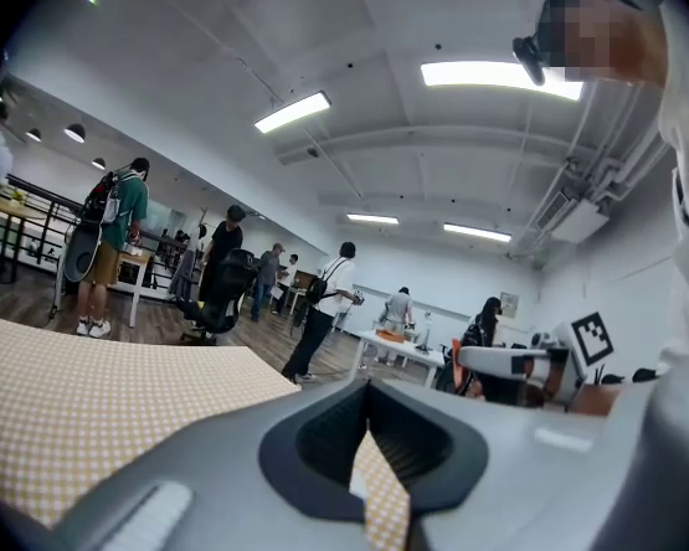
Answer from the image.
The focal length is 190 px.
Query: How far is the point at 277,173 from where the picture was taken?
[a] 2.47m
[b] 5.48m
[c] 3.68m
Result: c
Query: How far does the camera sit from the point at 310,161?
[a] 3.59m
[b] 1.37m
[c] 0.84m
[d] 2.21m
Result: a
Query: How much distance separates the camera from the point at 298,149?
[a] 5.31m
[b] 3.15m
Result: b
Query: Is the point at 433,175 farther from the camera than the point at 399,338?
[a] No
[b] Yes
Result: b
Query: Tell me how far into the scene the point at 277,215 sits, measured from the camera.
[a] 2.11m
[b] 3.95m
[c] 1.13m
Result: b
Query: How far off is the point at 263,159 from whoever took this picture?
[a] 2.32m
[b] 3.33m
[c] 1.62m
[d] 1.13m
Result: b
